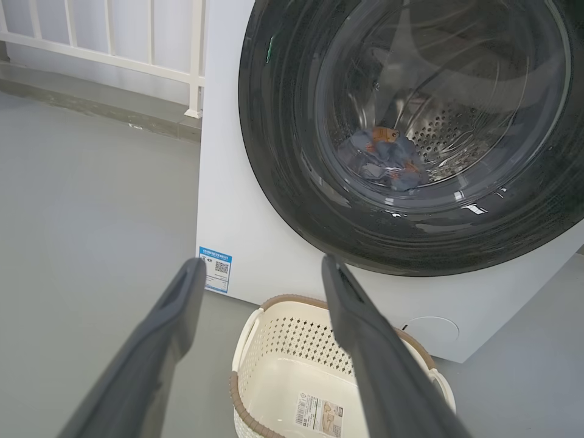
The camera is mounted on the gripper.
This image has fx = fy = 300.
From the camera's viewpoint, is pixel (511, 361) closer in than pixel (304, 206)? no
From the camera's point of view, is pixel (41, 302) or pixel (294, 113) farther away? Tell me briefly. Of pixel (294, 113) and pixel (41, 302), the more remote from the camera is pixel (41, 302).
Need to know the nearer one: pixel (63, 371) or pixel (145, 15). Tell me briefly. Comparing pixel (63, 371) and pixel (145, 15), the smaller distance from the camera belongs to pixel (63, 371).
